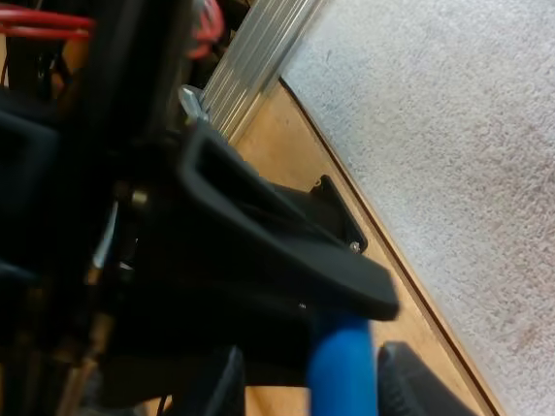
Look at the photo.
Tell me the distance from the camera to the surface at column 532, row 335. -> about 31.5 centimetres
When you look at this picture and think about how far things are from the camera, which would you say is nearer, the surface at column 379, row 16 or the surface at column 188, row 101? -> the surface at column 379, row 16
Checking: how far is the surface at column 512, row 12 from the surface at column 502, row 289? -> about 16.8 centimetres
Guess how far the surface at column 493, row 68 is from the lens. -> about 36.6 centimetres
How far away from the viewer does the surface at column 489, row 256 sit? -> about 34.4 centimetres
